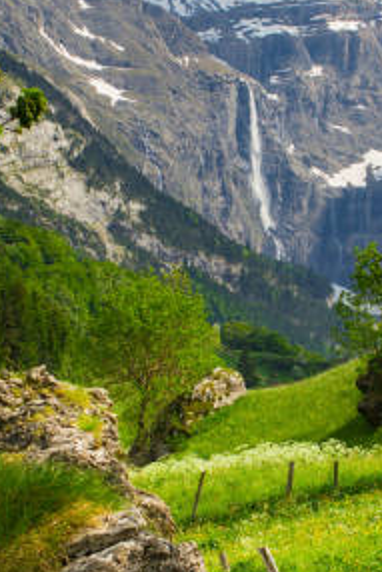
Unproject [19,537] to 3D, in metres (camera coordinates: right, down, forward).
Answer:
(-1.92, 2.77, 8.46)

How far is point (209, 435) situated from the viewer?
187 feet

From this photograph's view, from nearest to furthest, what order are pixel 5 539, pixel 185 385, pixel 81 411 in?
pixel 5 539, pixel 81 411, pixel 185 385

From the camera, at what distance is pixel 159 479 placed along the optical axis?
43.2 metres

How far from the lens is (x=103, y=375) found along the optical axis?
5792 centimetres

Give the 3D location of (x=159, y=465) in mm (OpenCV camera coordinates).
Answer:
(-2104, 11528, 49281)

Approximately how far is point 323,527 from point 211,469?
1664 centimetres

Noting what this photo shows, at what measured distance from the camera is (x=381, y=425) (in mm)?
46237

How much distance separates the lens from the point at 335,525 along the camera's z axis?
26.4 meters

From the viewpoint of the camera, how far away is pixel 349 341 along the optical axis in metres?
52.6

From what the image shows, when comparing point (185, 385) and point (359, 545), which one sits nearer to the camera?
point (359, 545)

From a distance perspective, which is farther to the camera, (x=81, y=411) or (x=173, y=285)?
(x=173, y=285)

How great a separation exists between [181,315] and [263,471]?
20.0 m

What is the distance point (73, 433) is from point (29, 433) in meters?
1.20

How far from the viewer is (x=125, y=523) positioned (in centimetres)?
882

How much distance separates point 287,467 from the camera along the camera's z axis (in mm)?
40245

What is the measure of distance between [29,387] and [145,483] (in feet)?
77.0

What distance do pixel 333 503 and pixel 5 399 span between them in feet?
63.1

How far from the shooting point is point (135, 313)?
57.1m

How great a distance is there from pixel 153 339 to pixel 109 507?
47671mm

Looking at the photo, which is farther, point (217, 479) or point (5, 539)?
point (217, 479)

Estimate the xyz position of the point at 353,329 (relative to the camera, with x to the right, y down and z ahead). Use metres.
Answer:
(11.13, 2.88, 51.92)

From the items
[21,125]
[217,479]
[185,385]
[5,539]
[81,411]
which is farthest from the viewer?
[185,385]
